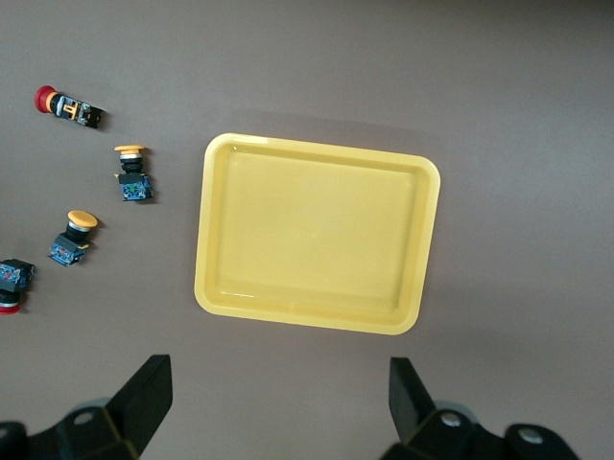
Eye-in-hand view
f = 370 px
Question: How far is pixel column 457, row 22 from where the picture was taken, in cm?
Answer: 51.7 centimeters

Question: Camera-to-pixel column 378, row 260 range, in cm?
Answer: 56.7 centimeters

Question: Length of the straight line joining pixel column 378, row 260 and pixel column 247, row 415, in cm?
Answer: 33.3 centimeters

Question: Find the depth of pixel column 431, row 254. In cm, please.
Answer: 56.4 centimeters

